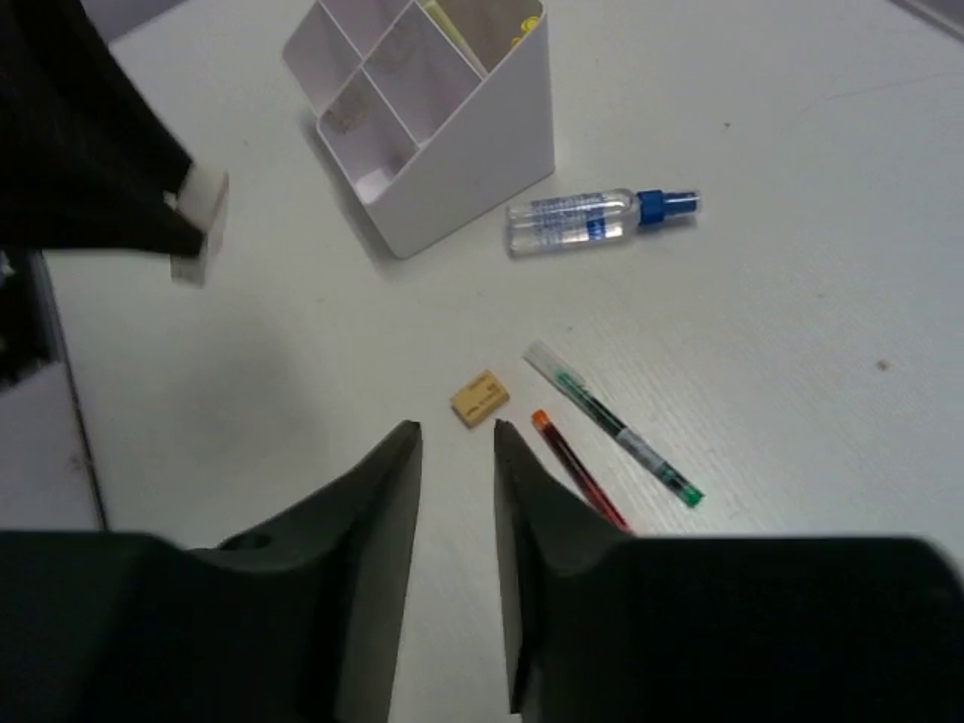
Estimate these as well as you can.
Query: What is the lateral distance, with direction, from the gripper tips to the marker near (553, 437)? Report lengths in millimetres. Use a full sentence.
Result: I need to move sideways to line up with the marker near (553, 437), and the move is 49 mm right.
Query: Tell me whether the jaws would still fall short of the tiny yellow eraser once pushed 100 mm along their axis. (yes/no)
Result: Yes.
Query: For alignment with the green pen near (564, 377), is a rightward move of the end effector required? (yes/no)
Result: Yes.
Query: The green pen is how far from the camera? Report lengths in millimetres. Use a full sentence.
Result: The z-distance from the camera to the green pen is 380 mm.
Query: tcp to the marker near (553, 437) along the approach axis, how far
Report lengths in millimetres. Use a full sentence.
Result: The gripper's remaining advance to be level with the marker near (553, 437) is 117 mm.
